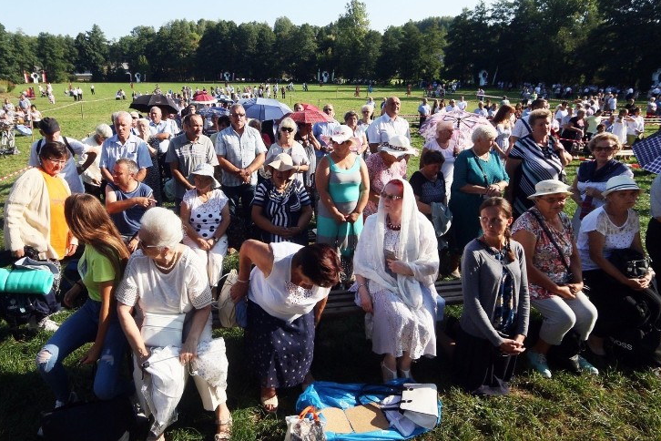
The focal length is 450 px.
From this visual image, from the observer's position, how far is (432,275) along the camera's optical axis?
3.80 metres

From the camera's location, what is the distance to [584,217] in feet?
15.7

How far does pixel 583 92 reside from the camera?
48667mm

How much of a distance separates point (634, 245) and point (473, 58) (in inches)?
2877

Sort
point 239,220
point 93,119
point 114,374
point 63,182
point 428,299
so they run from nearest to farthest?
point 114,374
point 428,299
point 63,182
point 239,220
point 93,119

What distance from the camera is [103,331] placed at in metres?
3.20

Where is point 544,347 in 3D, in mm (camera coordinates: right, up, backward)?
(1929, -1148, -4010)

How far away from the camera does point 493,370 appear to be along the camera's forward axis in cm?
368

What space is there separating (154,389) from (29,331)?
7.10 feet

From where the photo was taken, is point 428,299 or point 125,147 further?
point 125,147

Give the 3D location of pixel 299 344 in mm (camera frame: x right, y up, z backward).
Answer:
(-243, -964, -3473)

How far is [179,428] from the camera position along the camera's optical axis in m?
3.25

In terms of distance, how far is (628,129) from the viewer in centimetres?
1658

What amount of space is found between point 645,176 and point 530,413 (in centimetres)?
1130

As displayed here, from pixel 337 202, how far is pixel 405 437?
2447 mm

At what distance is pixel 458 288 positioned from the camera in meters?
4.54

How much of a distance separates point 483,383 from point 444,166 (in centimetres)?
320

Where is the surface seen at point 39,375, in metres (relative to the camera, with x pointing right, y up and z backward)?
(-2.44, -1.30, -3.79)

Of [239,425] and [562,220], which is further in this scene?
[562,220]

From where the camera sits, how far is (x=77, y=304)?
487 cm

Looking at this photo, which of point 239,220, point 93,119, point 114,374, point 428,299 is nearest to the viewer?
point 114,374

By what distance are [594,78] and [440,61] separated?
85.6 ft

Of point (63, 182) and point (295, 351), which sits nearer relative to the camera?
point (295, 351)
